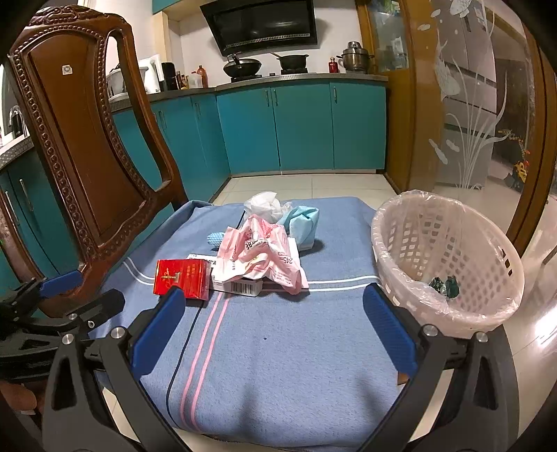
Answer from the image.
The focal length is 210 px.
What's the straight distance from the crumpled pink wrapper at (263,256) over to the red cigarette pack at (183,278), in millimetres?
Roughly 117 mm
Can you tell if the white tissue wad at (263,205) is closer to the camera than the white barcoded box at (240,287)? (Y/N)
N
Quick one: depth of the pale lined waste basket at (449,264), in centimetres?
Roughly 33.3 cm
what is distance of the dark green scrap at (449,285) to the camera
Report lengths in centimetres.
Roughly 29.7 cm
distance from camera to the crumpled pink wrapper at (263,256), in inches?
Roughly 10.3 in
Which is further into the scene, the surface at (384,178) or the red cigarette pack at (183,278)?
The surface at (384,178)
